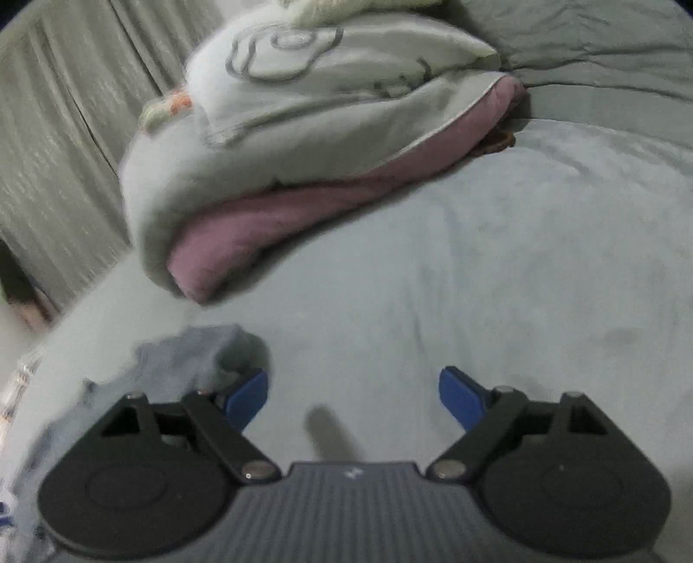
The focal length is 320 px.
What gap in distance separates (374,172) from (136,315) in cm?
44.5

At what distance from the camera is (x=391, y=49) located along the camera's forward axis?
288mm

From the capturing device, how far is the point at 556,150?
0.828ft

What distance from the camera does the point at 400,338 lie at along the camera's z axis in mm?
181

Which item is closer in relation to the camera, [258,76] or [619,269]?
[619,269]

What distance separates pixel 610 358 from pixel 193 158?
366mm

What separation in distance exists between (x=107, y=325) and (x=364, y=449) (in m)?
0.628

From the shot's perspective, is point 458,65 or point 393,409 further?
point 458,65

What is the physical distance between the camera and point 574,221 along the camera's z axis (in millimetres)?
181

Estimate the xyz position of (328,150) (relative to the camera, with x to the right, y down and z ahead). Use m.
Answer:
(-0.025, -0.147, 0.295)

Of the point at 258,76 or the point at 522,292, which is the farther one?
the point at 258,76

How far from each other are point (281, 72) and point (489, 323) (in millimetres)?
310

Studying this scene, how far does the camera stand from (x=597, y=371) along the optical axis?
10.9 cm

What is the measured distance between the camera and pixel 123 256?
191.3cm

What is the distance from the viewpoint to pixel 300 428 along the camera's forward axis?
0.528 ft

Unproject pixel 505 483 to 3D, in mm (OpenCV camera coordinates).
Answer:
(28, 34, 48)

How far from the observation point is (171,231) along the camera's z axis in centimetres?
32.0

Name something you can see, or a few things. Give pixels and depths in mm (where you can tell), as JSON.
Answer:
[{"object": "grey patterned curtain", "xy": [52, 143]}, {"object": "bare sheet", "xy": [498, 282], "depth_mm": 177}, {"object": "duvet", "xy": [277, 143], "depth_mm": 281}]
